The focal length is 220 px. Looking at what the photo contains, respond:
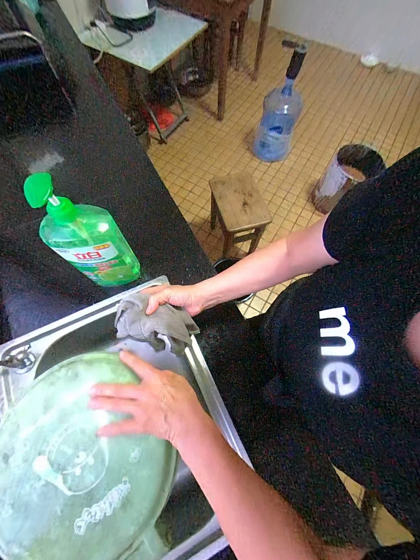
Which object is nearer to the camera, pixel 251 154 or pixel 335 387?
pixel 335 387

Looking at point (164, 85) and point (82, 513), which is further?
point (164, 85)

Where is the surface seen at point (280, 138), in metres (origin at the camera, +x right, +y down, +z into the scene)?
(0.466, -0.938, 1.468)

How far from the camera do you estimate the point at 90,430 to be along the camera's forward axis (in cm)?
30.2

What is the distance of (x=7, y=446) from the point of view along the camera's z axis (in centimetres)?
29.5

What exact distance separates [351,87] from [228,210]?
164.8 cm

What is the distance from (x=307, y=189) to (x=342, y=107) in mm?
797

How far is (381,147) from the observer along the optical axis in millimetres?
1658

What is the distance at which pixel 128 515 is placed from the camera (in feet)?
0.898

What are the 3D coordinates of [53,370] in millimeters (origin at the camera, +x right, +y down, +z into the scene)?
(-241, 139, 337)

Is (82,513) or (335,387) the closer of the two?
(335,387)

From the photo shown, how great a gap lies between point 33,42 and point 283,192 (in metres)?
1.347

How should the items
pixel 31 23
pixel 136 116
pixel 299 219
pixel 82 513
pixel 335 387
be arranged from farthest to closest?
pixel 136 116 > pixel 299 219 > pixel 31 23 > pixel 82 513 > pixel 335 387

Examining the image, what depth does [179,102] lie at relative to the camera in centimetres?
172.3

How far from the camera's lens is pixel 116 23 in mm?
1145

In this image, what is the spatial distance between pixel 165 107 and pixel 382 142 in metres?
1.675

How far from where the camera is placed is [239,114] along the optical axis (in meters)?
1.661

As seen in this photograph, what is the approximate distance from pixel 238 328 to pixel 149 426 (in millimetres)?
277

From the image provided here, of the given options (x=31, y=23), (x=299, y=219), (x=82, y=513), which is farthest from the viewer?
(x=299, y=219)

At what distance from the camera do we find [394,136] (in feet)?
5.321

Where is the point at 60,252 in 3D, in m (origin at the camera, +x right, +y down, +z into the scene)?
(-0.260, -0.048, 0.382)

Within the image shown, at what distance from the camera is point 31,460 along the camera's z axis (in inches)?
11.44

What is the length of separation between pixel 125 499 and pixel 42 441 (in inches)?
5.34
